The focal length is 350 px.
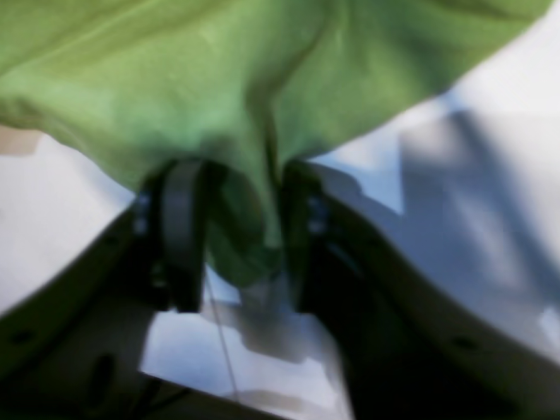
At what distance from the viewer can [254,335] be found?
13.7 cm

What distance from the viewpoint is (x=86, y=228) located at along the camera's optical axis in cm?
15.2

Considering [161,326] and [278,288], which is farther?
[161,326]

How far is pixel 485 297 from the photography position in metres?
0.103

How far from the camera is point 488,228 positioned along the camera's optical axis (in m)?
0.096

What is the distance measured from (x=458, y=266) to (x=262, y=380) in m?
0.091

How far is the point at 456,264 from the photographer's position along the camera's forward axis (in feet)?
0.336

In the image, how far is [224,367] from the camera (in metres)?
0.152

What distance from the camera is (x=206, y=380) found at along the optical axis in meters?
0.162

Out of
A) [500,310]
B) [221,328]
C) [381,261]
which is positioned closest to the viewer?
[381,261]

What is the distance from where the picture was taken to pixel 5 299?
0.711 ft

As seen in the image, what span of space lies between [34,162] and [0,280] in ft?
0.376

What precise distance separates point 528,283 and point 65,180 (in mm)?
170

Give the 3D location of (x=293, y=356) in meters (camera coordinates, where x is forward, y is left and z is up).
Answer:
(0.133, -0.005, -0.056)

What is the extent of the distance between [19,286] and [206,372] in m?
0.140

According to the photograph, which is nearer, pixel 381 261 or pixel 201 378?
pixel 381 261

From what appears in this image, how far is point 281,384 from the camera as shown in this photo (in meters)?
0.142

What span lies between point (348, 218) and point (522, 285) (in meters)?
0.052

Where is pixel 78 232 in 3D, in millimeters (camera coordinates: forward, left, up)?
(155, 96, -11)

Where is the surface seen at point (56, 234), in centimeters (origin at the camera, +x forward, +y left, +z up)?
(16.3, 11.3, -1.2)

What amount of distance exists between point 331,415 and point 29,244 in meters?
0.175

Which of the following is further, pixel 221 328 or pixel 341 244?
pixel 221 328

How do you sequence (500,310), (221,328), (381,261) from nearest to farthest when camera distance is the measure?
1. (381,261)
2. (500,310)
3. (221,328)
